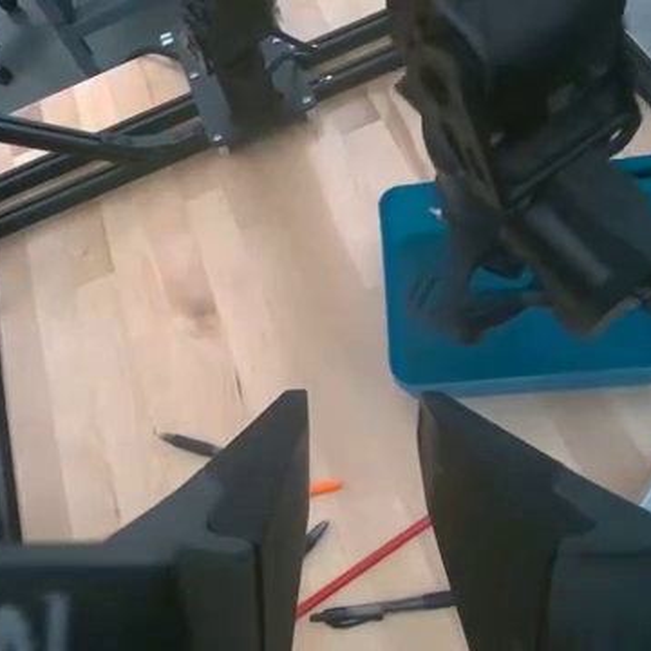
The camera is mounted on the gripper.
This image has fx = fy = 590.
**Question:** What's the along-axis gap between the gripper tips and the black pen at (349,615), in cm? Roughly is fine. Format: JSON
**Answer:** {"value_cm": 25}

